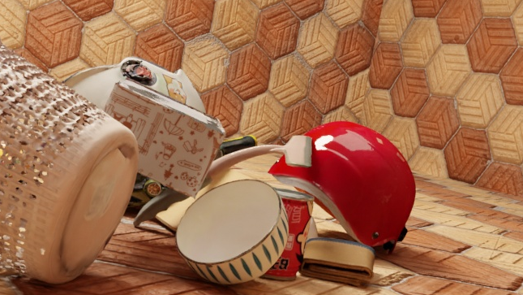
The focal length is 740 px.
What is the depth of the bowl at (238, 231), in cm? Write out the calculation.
Endpoints: (175, 231), (288, 231)
True size ≈ 11.6 cm
Apparent size = 288 − 175 = 113 px
Depth = focal length × true size ÷ apparent size = 740 × 11.6 ÷ 113 = 76.0 cm
